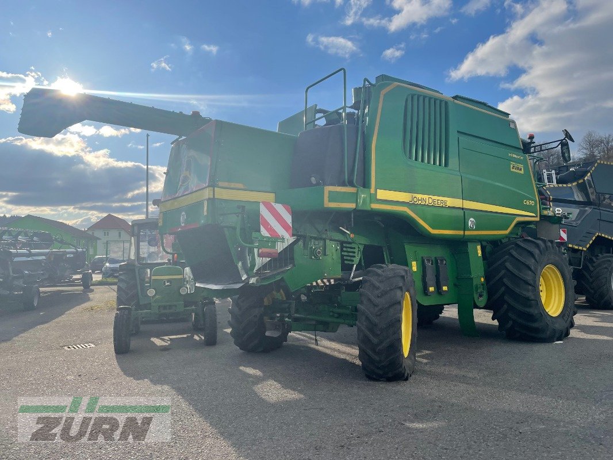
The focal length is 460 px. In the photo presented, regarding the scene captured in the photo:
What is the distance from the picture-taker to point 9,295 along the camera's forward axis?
13055 millimetres

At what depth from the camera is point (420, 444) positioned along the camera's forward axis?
10.8ft

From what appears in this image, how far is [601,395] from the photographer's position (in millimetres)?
4305

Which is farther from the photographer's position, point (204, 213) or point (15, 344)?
point (15, 344)

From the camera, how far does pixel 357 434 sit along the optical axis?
350 centimetres

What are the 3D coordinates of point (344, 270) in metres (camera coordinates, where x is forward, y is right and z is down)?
(5.98, 0.49, 0.52)

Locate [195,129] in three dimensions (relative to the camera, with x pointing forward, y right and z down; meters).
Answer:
(8.62, -2.06, -1.88)

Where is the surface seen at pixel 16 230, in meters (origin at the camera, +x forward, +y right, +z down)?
(16.97, -10.58, 0.01)

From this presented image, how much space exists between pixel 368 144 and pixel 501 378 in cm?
304

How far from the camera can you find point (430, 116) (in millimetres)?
6527

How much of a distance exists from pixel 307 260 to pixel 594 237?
9.36 meters

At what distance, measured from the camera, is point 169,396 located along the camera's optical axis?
4.59 m

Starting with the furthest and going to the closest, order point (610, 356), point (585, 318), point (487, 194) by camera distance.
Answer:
point (585, 318), point (487, 194), point (610, 356)

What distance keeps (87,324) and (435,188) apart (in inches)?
320

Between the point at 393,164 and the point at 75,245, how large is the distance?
20175mm

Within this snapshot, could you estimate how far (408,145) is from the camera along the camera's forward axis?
6.07 metres

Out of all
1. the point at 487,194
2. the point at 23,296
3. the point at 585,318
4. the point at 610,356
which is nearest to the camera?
the point at 610,356

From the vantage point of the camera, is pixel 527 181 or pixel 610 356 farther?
pixel 527 181

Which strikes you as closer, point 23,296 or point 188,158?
point 188,158

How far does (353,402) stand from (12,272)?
12993mm

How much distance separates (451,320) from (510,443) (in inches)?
276

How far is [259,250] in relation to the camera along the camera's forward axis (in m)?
5.38

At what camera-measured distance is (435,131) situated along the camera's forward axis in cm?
653
